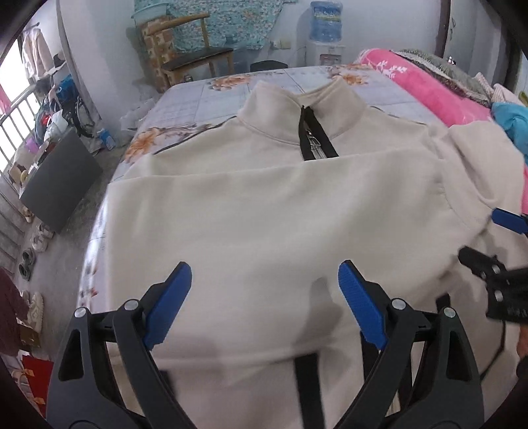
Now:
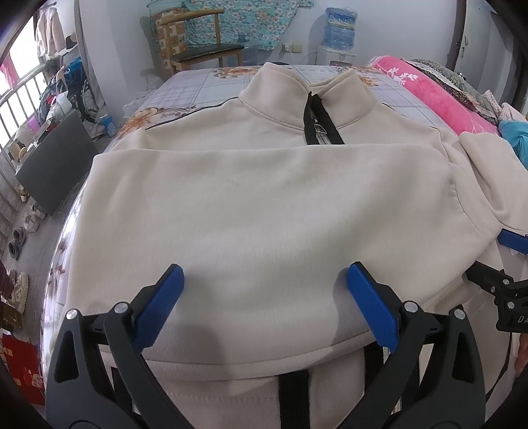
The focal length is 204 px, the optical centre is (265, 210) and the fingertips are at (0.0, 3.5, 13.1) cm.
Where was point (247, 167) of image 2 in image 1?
[252, 185]
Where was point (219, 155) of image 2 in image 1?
[226, 177]
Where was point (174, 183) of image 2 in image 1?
[189, 204]
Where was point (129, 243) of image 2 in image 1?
[159, 262]
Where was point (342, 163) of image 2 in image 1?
[336, 175]
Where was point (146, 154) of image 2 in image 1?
[161, 180]
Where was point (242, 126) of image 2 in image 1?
[243, 144]
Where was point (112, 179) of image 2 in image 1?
[132, 206]
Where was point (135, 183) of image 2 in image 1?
[155, 208]
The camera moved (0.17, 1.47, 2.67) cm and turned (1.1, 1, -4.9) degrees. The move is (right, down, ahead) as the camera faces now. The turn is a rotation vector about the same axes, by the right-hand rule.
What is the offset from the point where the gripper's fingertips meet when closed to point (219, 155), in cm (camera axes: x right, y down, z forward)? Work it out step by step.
Match in image 1: (226, 177)
Lens distortion: small
Without the rotation = (226, 177) rotated by (-1.1, -1, 4.9) degrees = (225, 178)
Disparity in y = 178 - 155 = 23 px
Pixels from centre = 178 - 210 = -32 px
Depth = (focal length · move down - pixels from centre · move ahead) / disparity = (204 · 1.47 - (-32) · 2.67) / 23 = (299.88 - (-85.44)) / 23 = 385.32 / 23 = 16.8 cm
Right of the camera ≈ -4.0 cm
Down from the camera ≈ -4.7 cm
Offset = (right, down, depth) - fingertips = (-4.0, -4.7, 16.8) - (0.0, 3.5, 13.1) = (-4.0, -8.2, 3.7) cm
Would closing now pinch that exact spot? no
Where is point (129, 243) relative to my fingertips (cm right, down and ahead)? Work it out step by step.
Match in image 1: (159, 262)
Lens distortion: too large to triangulate
Estimated depth ≈ 11.2 cm
Right of the camera ≈ -9.0 cm
Down from the camera ≈ 2.1 cm
Offset = (right, down, depth) - fingertips = (-9.0, 2.1, 11.2) - (0.0, 3.5, 13.1) = (-9.0, -1.4, -1.9) cm
Would closing now pinch that exact spot? no
